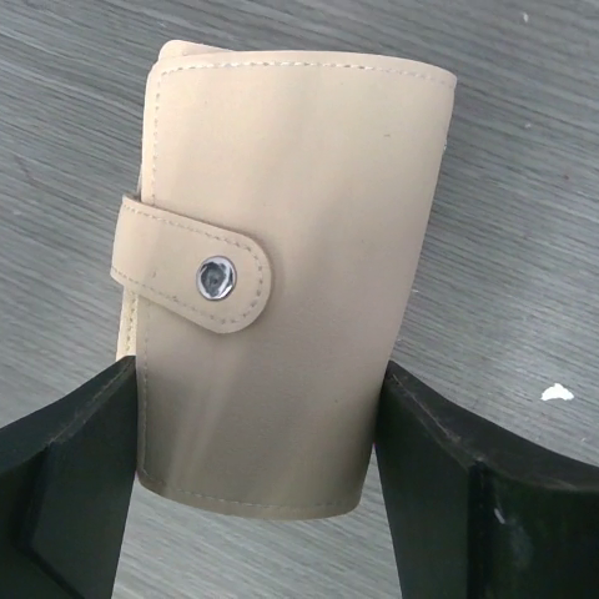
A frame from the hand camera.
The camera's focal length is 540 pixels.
**Measure the width of the tan card holder seen at (271,227) from the image.
1: 7 cm
2: 4 cm
3: 1 cm
4: 2 cm**
1

**Guess how far the tan card holder seen at (271,227) is from the lens.
1: 6 cm
2: 3 cm
3: 12 cm**
3

**Could you tell me how long the tan card holder seen at (271,227) is in the real world?
1: 70 cm
2: 37 cm
3: 10 cm
4: 20 cm**
3

